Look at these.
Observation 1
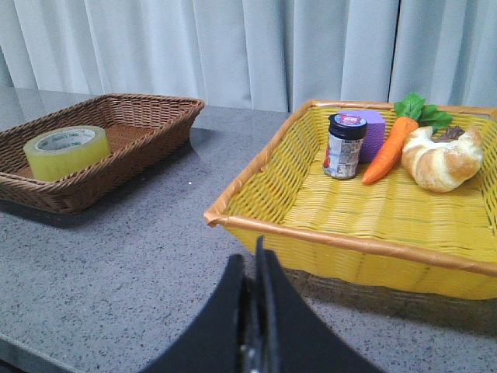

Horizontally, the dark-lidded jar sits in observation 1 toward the right.
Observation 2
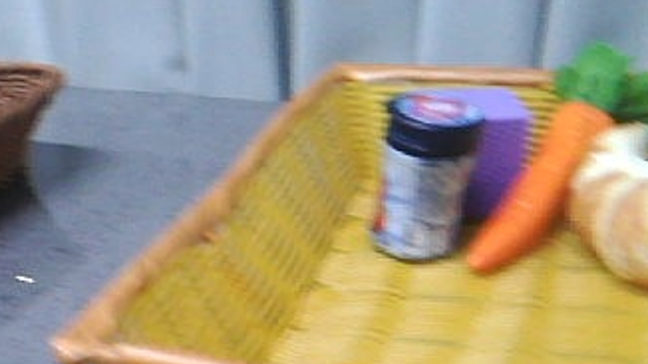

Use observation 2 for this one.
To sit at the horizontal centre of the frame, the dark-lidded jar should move left.
